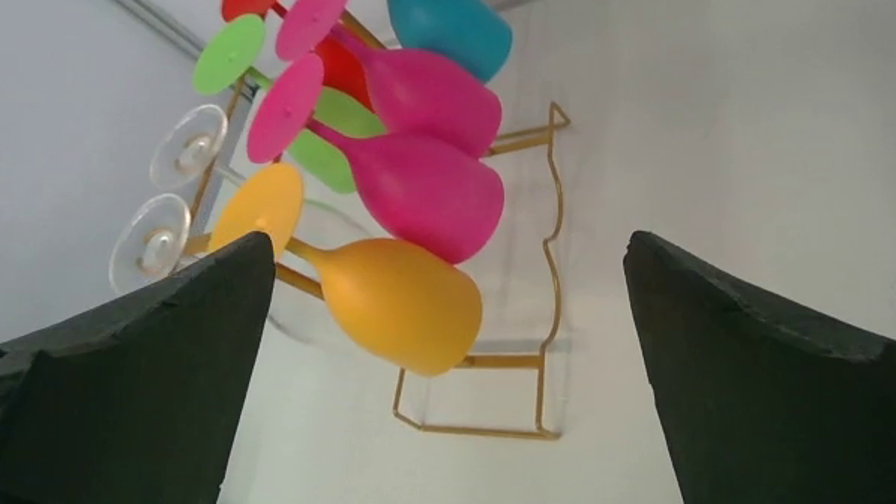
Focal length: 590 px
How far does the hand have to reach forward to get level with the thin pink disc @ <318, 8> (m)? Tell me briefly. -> Close to 0.255 meters.
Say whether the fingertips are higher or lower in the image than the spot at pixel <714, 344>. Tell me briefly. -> The fingertips are higher in the image.
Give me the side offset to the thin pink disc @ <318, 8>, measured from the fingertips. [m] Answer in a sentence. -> My estimate is 0.089 meters to the left.
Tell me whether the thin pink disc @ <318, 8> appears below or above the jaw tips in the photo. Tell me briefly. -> The thin pink disc @ <318, 8> appears above the jaw tips in the photo.
